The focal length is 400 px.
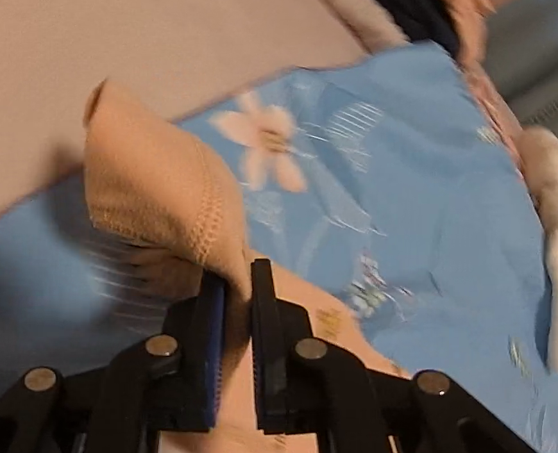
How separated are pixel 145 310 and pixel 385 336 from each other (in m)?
0.18

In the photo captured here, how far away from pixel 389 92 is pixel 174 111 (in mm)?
334

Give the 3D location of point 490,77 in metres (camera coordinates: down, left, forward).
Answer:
(-0.469, -0.725, 1.118)

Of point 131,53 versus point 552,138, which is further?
point 552,138

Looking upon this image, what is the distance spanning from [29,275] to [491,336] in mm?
483

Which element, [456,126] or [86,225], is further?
[456,126]

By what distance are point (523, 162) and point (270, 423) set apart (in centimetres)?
78.5

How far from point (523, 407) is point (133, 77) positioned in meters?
0.62

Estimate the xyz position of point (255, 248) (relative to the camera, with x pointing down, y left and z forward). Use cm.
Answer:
(1.3, 1.4, 23.4)

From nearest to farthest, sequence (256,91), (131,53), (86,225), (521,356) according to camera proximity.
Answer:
(86,225)
(131,53)
(256,91)
(521,356)

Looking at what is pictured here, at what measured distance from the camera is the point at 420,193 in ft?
1.44

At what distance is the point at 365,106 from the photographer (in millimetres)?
397

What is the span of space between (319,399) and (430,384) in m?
0.02

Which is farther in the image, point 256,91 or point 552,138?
point 552,138

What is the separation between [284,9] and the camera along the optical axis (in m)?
0.42

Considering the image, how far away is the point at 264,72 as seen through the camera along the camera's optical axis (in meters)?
0.32

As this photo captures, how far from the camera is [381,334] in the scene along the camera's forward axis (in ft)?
0.91

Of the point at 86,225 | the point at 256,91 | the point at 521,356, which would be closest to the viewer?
the point at 86,225

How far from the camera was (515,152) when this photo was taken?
26.45 inches

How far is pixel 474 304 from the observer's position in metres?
0.41

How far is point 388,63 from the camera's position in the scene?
1.623ft

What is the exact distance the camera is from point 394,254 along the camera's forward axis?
0.35m

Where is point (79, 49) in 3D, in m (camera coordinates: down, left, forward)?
(-0.104, 0.120, 0.198)
